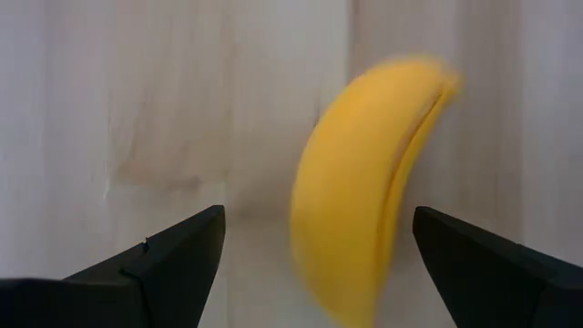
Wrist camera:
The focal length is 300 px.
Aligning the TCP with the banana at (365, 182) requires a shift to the right.
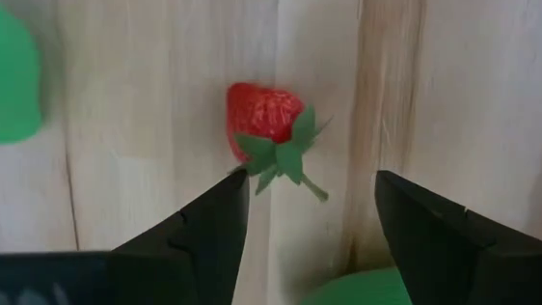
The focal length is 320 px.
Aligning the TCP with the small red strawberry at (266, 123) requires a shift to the left.
